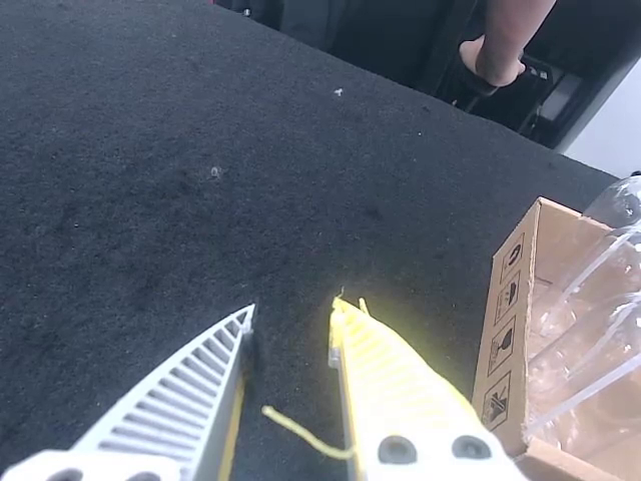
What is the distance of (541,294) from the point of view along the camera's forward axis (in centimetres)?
28.0

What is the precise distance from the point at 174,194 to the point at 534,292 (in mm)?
229

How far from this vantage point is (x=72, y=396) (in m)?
0.191

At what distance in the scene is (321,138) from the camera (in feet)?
1.169

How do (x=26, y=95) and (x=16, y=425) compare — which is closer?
(x=16, y=425)

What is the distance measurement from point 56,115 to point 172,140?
78mm

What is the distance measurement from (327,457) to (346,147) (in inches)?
9.00

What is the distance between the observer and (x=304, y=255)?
0.271 metres

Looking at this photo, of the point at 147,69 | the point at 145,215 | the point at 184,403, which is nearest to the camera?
the point at 184,403

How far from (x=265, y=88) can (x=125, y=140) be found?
0.136 metres

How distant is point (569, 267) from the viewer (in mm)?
274

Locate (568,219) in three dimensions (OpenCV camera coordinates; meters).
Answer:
(0.148, -0.008, 0.261)

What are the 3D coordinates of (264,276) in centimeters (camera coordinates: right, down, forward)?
(-2.5, 2.3, 25.4)

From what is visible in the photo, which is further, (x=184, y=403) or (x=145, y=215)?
(x=145, y=215)

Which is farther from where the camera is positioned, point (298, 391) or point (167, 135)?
point (167, 135)

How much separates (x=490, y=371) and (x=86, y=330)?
19.3 cm

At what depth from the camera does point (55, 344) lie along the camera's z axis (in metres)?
0.204

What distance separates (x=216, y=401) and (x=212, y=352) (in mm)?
18

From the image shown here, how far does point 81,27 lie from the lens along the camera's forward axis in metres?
0.402

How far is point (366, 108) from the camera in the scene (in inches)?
15.85

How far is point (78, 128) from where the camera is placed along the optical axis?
1.004ft

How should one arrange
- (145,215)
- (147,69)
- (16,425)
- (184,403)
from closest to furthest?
(184,403), (16,425), (145,215), (147,69)

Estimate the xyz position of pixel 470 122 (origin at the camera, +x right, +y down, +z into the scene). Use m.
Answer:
(0.150, -0.104, 0.426)
